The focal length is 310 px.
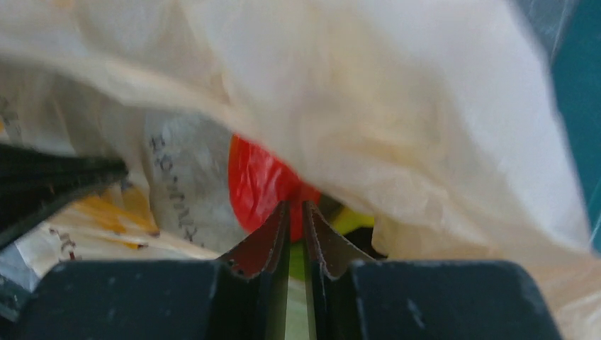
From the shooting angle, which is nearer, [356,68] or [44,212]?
[44,212]

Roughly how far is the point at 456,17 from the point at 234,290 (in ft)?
0.85

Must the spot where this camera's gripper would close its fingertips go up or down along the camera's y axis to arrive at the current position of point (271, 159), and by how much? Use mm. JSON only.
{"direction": "up", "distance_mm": 23}

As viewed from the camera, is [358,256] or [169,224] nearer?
[358,256]

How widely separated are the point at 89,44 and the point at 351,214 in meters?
0.18

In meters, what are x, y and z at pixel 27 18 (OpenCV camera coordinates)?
(-0.131, -0.074, 0.147)

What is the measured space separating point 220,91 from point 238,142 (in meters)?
0.04

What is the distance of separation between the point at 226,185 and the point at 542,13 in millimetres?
248

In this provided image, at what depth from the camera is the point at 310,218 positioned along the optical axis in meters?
0.12

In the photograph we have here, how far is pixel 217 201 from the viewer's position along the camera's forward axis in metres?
0.20

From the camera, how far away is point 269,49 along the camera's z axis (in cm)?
18.4

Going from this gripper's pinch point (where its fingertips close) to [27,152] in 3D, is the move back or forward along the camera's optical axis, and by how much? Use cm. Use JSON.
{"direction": "back", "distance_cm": 3.7}

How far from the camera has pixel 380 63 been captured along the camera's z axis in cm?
21.2

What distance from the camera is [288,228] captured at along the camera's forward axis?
0.363 ft

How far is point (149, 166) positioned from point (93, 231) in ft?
0.15

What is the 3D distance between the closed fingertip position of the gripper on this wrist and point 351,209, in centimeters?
6.7

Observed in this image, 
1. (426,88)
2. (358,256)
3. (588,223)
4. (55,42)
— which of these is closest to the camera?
(358,256)

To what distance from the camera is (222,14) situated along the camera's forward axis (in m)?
0.17

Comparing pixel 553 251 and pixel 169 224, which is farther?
pixel 553 251

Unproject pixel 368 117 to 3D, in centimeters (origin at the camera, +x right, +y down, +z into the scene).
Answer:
(4.6, -3.5, 20.3)

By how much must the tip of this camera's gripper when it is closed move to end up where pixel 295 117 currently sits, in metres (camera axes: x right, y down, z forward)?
(-0.001, -0.050, 0.035)

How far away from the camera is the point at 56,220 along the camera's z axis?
15.5 cm

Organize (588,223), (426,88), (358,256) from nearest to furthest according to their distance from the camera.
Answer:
(358,256) < (426,88) < (588,223)

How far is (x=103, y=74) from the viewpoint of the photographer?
0.17 meters

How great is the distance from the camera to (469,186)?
251mm

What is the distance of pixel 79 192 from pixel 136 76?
0.07 metres

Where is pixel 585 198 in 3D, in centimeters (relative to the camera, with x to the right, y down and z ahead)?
(24.1, 2.3, 25.5)
